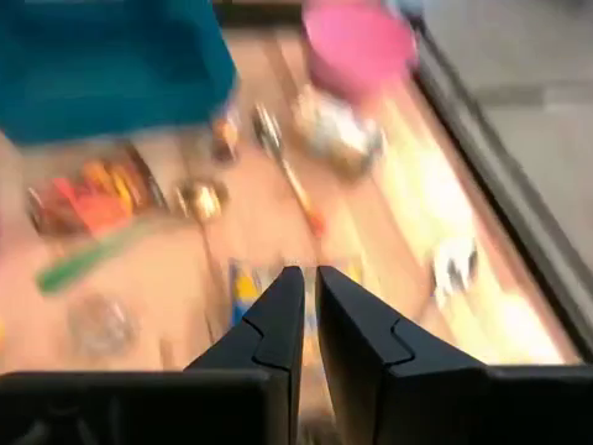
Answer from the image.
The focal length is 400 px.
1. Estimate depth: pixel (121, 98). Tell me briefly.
From the lens, pixel (121, 98) is about 390 millimetres away.
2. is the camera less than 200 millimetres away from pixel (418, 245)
No.
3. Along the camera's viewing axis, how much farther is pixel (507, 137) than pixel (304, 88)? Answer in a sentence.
Behind pixel (304, 88), at a greater camera distance, sits pixel (507, 137), by 1337 millimetres.
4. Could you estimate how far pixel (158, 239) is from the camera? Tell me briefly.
Pixel (158, 239) appears at a camera distance of 391 millimetres.
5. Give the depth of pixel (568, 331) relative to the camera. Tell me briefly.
The distance between the lens and pixel (568, 331) is 430 millimetres.
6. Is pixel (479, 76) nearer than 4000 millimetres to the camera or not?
Yes.
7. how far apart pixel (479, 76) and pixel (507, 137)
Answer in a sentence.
In the real scene, pixel (479, 76) and pixel (507, 137) are separated by 431 millimetres, point to point.
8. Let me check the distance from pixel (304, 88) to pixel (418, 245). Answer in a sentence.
The actual distance between pixel (304, 88) and pixel (418, 245) is close to 255 millimetres.
